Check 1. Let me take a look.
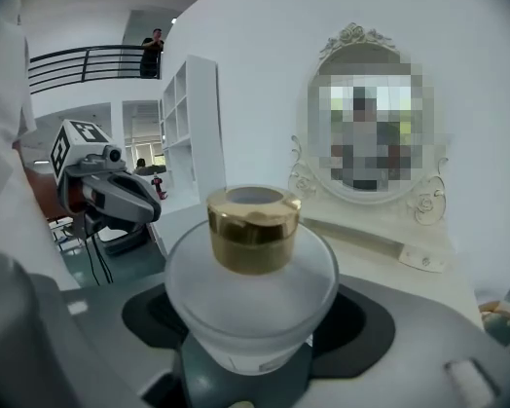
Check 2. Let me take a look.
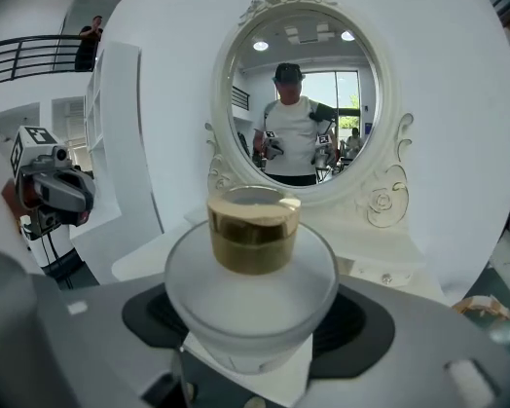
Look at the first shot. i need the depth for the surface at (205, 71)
Depth: 889 millimeters.
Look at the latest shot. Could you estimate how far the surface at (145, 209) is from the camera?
About 926 millimeters.
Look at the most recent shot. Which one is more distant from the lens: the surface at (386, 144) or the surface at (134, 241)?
That would be the surface at (134, 241).
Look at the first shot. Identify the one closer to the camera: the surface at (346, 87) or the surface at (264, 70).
The surface at (346, 87) is in front.
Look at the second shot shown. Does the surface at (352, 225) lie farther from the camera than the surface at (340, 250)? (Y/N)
Y
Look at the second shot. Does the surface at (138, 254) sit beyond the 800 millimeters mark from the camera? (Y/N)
N
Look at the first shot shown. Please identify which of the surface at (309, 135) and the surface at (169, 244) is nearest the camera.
Looks like the surface at (309, 135).
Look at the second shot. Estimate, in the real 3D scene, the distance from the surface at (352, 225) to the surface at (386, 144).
Looks like 236 millimeters.
